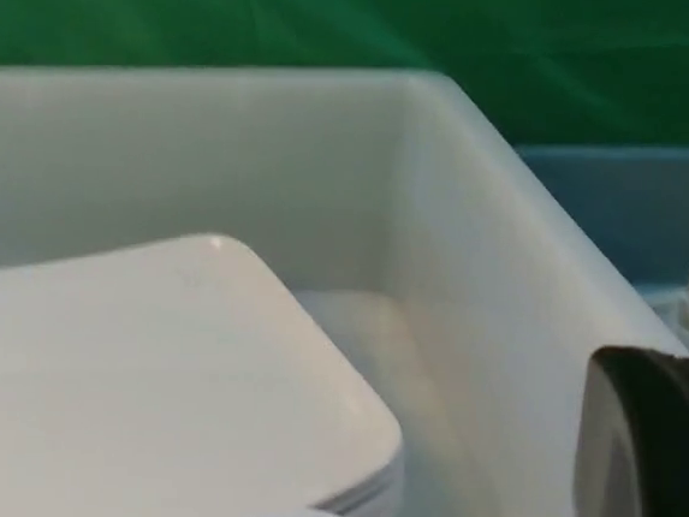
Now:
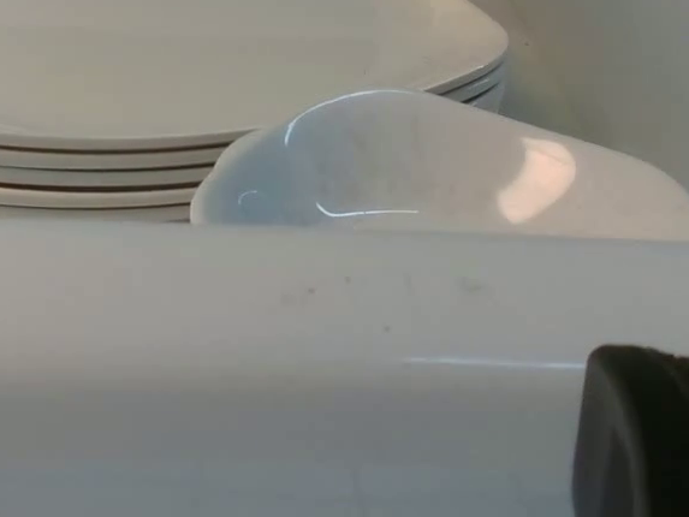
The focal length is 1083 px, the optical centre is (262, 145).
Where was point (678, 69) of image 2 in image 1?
[540, 454]
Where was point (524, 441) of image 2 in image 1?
out of view
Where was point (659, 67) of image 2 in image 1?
[527, 448]
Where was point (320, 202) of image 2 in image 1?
out of view
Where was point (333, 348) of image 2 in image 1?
out of view
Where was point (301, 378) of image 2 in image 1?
out of view
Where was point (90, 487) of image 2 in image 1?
out of view
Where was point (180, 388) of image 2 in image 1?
out of view
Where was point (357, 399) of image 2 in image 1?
out of view
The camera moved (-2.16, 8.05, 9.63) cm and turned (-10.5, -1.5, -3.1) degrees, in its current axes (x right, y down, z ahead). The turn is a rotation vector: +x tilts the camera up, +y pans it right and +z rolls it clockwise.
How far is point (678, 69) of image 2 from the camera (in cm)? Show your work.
Same point in image 1: (540, 454)
Lens distortion: small
Corrected for the turn = (540, 454) rotated by (10.5, 1.5, 3.1) degrees = (549, 264)
Disparity in y = 264 - 69 = 195 px
Pixels from centre = 264 - 145 = 119 px
Depth = (focal length * move down - pixels from centre * move ahead) / disparity = (1083 * 8.05 - 119 * 9.63) / 195 = (8718.15 - 1145.97) / 195 = 7572.18 / 195 = 38.8 cm
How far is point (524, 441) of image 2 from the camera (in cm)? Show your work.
Same point in image 1: out of view, so can't triangulate
Depth ≈ 13.0 cm
